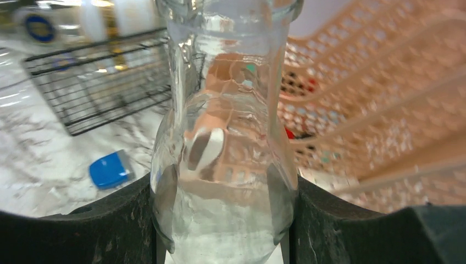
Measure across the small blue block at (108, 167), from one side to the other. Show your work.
True span ≈ 4.4 cm
Edge pixels: (104, 157), (117, 185)
Span in the image = √((117 - 104)² + (185 - 157)²) = 31 px
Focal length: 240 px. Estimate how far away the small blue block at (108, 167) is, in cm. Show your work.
Depth = focal length · true span / span in the image = 240 · 4.4 / 31 = 34.1 cm
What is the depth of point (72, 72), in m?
0.28
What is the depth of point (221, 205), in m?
0.08
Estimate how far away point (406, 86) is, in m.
0.32
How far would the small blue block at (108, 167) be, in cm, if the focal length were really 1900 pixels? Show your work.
Depth = focal length · true span / span in the image = 1900 · 4.4 / 31 = 269.7 cm
